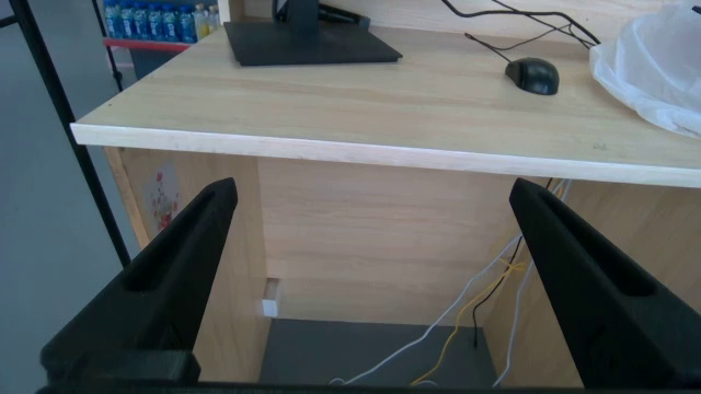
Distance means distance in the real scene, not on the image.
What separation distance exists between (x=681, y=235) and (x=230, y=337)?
0.824 m

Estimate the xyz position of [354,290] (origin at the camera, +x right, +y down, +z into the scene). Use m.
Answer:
(0.022, 0.275, 1.119)

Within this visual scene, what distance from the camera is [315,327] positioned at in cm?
117.4

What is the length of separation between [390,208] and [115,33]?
1.455 meters

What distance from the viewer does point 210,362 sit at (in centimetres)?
61.5

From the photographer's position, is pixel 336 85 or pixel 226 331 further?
pixel 226 331

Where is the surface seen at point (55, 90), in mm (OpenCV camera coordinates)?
(-619, -240, 749)

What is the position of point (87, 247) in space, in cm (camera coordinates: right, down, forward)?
(-99.3, 17.2, 135.1)

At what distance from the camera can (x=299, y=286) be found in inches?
43.64

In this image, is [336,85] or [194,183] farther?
[194,183]

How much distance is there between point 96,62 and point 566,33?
207.7cm

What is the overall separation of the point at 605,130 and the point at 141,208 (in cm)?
48.1

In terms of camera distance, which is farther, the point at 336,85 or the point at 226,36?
the point at 226,36

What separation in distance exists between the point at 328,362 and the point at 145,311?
113.3cm

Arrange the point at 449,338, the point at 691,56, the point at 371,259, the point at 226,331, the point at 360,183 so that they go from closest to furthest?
the point at 691,56
the point at 226,331
the point at 360,183
the point at 371,259
the point at 449,338

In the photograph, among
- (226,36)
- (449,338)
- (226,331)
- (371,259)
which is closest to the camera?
(226,36)

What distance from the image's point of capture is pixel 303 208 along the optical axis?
35.50 inches

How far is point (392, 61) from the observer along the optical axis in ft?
1.584

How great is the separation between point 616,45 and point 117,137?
1.854 ft

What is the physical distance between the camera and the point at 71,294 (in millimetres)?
1233

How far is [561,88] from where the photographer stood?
459mm

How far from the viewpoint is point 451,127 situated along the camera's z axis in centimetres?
34.3

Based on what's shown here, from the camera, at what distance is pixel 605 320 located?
81mm
